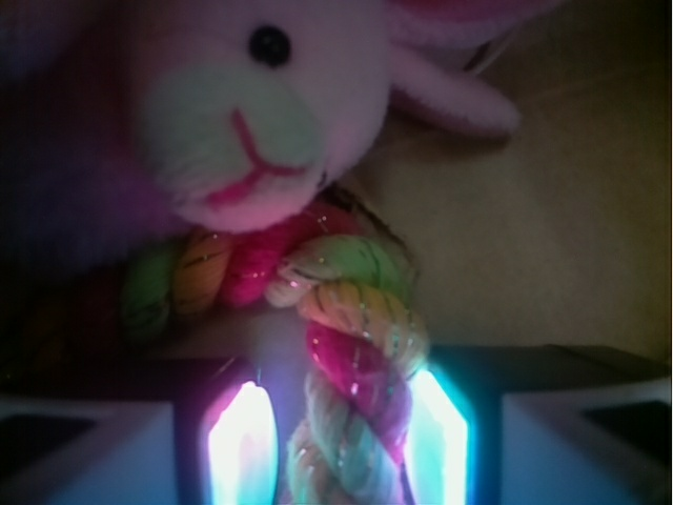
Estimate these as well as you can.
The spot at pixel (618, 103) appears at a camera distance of 2.6 inches.
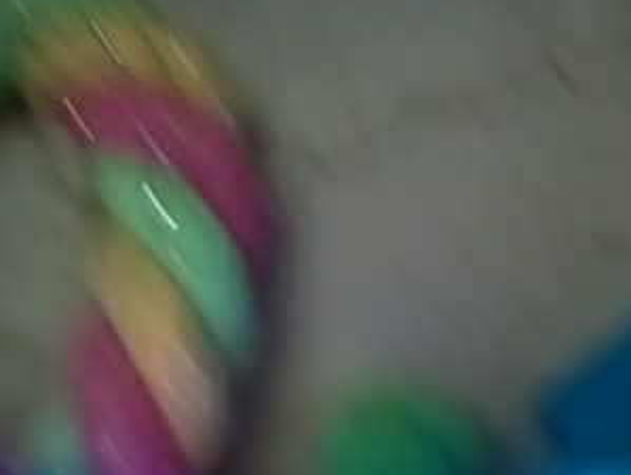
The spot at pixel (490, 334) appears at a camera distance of 3.7 inches.
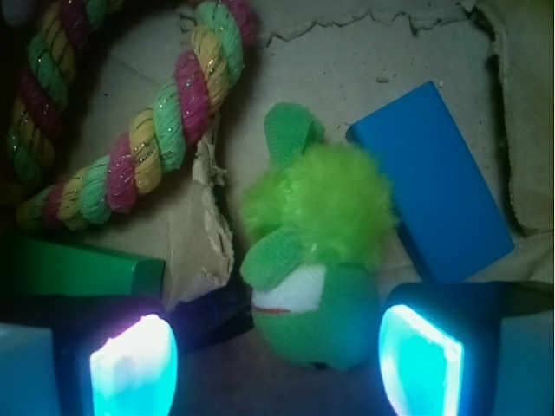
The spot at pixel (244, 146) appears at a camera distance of 4.0 inches.
